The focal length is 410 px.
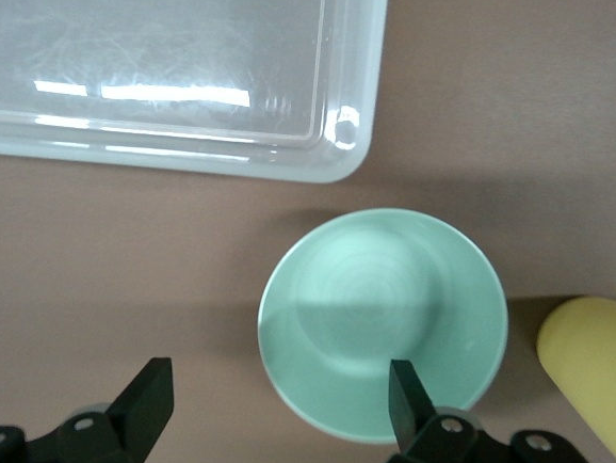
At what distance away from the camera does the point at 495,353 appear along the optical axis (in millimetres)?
201

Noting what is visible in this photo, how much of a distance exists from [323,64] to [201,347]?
0.17 metres

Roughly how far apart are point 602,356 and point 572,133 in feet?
0.38

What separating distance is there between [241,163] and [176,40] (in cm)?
11.7

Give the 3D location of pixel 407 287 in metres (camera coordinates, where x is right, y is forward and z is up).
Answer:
(0.057, 0.238, -0.032)

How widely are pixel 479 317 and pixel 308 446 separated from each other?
0.13 m

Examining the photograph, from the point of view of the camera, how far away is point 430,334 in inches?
9.44

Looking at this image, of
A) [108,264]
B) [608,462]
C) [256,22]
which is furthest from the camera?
[608,462]

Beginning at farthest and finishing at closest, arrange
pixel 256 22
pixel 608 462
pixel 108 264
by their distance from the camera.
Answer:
pixel 608 462, pixel 108 264, pixel 256 22

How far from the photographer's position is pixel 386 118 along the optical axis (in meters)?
0.22

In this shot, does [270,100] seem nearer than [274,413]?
Yes

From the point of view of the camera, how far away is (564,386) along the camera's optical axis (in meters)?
0.22

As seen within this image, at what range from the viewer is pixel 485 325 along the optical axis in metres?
0.21

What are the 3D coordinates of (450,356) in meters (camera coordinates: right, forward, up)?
(0.077, 0.223, -0.068)

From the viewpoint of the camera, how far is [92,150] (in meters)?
0.15

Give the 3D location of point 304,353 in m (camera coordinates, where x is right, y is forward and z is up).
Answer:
(-0.002, 0.233, -0.069)

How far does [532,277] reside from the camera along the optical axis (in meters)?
0.24

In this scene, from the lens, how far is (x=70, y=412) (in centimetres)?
25.0

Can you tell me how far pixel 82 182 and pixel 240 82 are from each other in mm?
103

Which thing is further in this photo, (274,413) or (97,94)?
(274,413)

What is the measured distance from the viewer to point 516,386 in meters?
0.25

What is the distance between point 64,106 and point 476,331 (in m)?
0.25

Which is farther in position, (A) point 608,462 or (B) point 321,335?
(A) point 608,462
